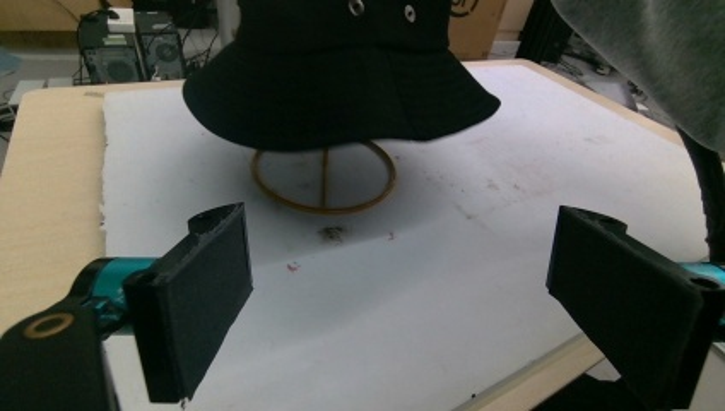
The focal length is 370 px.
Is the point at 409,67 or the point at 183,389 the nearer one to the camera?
the point at 183,389

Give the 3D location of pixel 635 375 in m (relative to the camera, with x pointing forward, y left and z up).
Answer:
(0.070, -0.052, -0.033)

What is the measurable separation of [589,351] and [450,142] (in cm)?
29.6

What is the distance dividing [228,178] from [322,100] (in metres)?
0.183

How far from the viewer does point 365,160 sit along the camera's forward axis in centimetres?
43.5

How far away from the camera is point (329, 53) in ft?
0.775

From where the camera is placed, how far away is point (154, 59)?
5.041 feet

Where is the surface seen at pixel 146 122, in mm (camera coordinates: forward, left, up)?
(431, 251, 96)

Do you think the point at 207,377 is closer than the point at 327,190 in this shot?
Yes

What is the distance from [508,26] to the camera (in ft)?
10.762

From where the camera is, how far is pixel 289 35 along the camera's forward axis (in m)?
0.236

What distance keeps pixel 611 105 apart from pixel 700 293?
81.8 cm

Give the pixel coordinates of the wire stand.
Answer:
(325, 209)

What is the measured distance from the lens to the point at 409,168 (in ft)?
1.428

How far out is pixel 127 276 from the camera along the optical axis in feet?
0.207

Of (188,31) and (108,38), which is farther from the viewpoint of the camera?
(188,31)

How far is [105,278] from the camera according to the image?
0.230 ft

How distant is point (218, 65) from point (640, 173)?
55.1 centimetres
